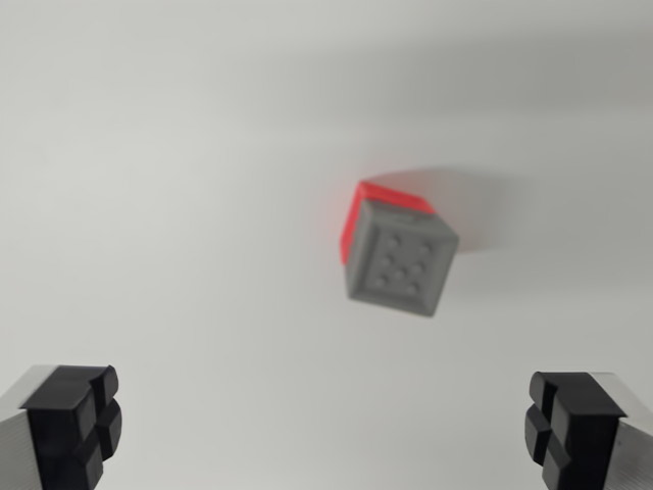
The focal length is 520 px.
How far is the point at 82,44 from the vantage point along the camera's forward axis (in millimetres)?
371

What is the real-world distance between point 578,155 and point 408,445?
0.932 ft

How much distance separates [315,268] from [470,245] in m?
0.127

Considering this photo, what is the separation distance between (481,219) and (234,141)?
20.3 centimetres

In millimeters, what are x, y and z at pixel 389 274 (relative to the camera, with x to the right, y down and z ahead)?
(34, 17, 315)

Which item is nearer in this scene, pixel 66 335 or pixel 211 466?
pixel 66 335

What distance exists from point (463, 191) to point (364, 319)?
0.431ft

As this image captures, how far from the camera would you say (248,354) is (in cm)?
43.8

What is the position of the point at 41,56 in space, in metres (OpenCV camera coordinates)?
(-0.210, -0.136, 0.373)

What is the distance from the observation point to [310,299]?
0.426 metres

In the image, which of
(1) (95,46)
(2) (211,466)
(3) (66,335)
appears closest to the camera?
(1) (95,46)

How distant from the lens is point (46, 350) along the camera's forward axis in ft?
1.417

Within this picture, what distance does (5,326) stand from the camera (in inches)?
16.74

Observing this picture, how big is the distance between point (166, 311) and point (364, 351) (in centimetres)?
16.8

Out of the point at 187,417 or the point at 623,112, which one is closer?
the point at 623,112

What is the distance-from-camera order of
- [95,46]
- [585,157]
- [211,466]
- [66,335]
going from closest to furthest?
[95,46] < [585,157] < [66,335] < [211,466]

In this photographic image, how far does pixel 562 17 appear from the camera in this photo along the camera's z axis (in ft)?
1.230

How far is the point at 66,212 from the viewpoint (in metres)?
0.402

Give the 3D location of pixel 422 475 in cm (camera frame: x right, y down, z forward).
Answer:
(8.1, 20.9, 47.5)

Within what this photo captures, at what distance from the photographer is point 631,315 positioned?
1.439ft

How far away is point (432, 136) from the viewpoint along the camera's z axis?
1.294ft

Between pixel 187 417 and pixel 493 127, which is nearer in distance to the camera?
pixel 493 127

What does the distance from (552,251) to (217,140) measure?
280 mm
